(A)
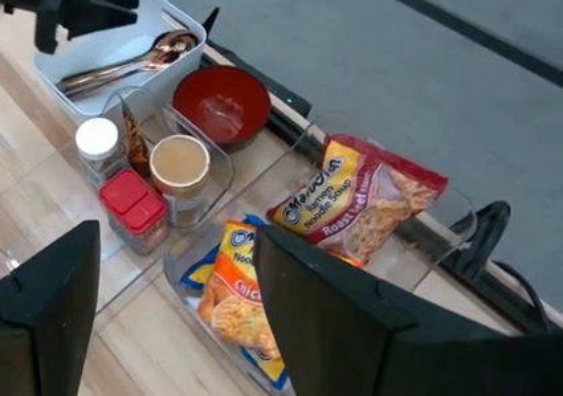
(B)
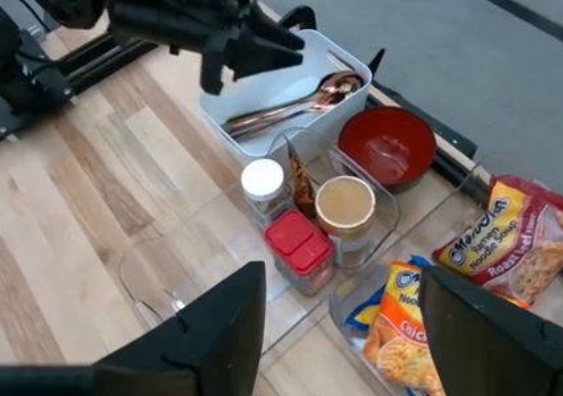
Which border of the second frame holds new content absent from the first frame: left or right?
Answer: left
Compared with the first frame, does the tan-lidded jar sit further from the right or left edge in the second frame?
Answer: left
